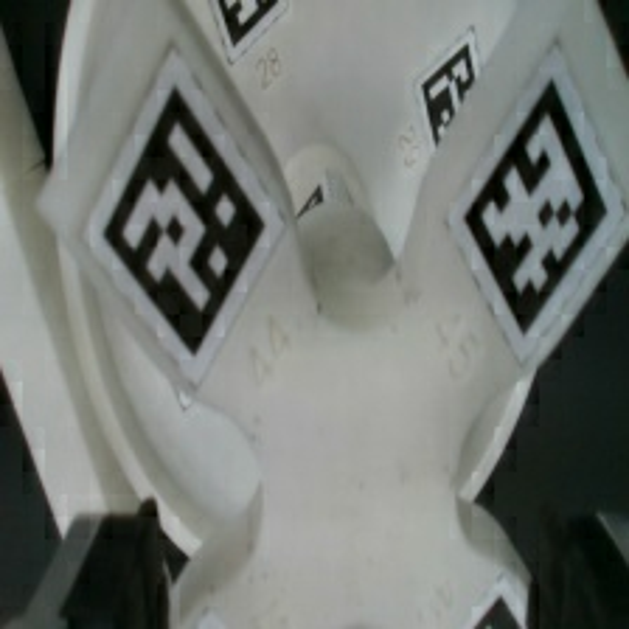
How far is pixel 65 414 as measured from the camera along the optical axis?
17.0cm

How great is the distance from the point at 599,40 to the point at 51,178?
3.63 inches

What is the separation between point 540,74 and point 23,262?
165 millimetres

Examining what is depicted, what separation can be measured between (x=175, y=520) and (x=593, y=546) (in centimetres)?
17.1

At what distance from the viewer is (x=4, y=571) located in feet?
0.704

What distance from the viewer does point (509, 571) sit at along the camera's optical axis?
0.098 meters

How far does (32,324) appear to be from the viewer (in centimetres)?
16.2

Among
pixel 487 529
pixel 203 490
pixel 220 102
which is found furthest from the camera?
pixel 203 490

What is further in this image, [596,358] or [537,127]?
[596,358]

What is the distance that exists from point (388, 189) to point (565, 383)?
0.110 meters

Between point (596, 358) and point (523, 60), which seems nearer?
point (523, 60)

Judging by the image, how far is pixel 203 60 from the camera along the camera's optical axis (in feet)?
0.236

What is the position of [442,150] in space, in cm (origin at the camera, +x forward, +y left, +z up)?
(8.3, -2.3, 1.7)

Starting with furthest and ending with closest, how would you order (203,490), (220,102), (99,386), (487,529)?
(203,490), (99,386), (487,529), (220,102)

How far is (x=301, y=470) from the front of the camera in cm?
8.7

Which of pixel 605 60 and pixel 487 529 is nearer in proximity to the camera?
pixel 605 60

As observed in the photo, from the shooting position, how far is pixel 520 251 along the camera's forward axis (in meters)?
0.083

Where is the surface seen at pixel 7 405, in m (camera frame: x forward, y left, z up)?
(0.198, 0.139, -0.024)

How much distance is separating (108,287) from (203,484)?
14.1 cm

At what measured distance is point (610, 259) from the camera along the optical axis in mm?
83

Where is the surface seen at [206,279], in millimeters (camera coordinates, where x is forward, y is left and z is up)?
(78, 20, 3)

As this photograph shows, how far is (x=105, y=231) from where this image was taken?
0.075m
